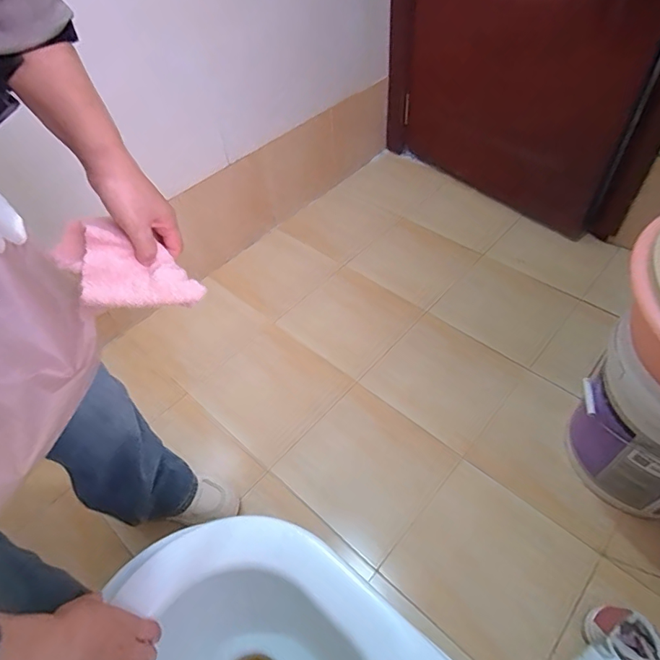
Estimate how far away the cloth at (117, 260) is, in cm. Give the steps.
Opposite edges: (64, 231), (201, 299)
True size ≈ 15.2 cm
Size in pixels = √((201 − 64)² + (299 − 231)²) = 153 px
Focal length ≈ 460 px
Distance = focal length × true size / size in pixels = 460 × 15.2 / 153 = 45.7 cm
